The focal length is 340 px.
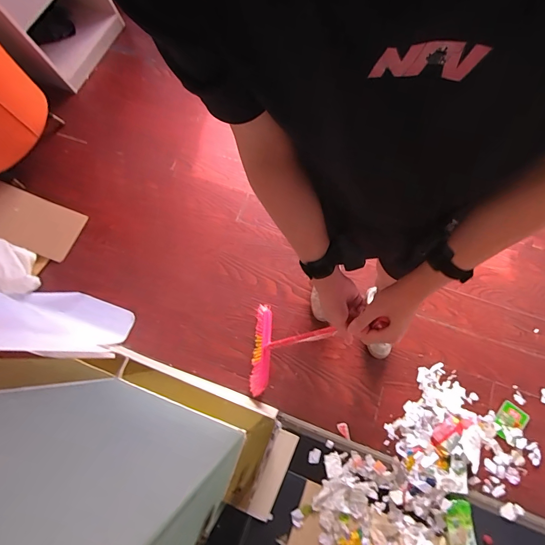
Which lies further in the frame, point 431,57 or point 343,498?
point 343,498

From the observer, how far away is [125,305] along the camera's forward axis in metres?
1.496

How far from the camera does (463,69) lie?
20.8cm

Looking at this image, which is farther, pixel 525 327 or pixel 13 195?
pixel 13 195

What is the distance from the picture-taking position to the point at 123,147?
1.719 m

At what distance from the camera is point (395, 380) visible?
4.331 feet

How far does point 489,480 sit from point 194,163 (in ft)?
5.642

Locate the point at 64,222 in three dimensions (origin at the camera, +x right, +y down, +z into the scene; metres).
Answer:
(-0.909, -0.236, 1.585)

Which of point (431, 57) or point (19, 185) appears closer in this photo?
point (431, 57)

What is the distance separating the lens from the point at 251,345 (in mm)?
1434

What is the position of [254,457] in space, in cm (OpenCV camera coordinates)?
(-6.1, 71.0, 142.6)

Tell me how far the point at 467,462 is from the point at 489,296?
625 mm

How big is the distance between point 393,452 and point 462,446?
24.7 centimetres

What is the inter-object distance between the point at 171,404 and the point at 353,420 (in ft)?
2.191

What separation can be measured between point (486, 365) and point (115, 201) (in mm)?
1733

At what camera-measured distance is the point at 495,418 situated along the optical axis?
1.247 meters

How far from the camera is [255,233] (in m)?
1.548

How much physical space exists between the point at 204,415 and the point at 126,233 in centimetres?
84.3

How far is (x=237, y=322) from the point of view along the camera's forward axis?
1.461m

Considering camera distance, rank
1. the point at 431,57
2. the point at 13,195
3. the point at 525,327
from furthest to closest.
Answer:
1. the point at 13,195
2. the point at 525,327
3. the point at 431,57

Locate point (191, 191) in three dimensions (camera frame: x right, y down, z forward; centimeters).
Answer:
(-37.4, -38.7, 160.8)

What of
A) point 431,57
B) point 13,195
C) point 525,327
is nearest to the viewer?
point 431,57

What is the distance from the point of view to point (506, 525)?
45.96 inches
